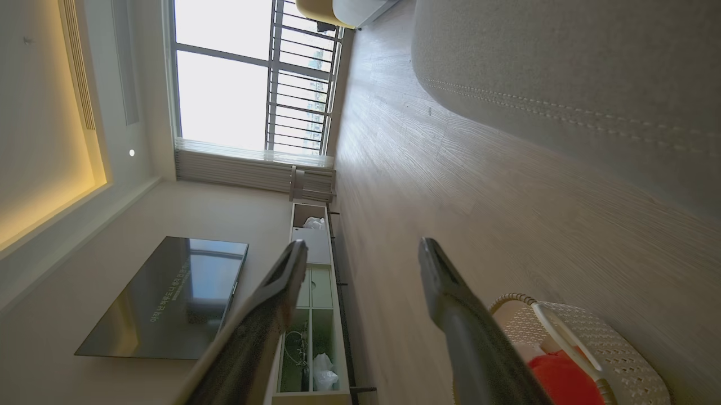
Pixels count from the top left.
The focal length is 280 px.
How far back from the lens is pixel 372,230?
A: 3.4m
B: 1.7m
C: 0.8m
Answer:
B: 1.7m
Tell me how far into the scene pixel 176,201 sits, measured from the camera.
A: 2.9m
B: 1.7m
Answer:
A: 2.9m
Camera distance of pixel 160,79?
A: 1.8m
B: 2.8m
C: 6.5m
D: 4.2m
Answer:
B: 2.8m
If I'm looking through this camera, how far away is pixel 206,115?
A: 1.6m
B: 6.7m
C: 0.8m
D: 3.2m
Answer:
D: 3.2m
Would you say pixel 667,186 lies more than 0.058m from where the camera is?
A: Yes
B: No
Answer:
A: Yes
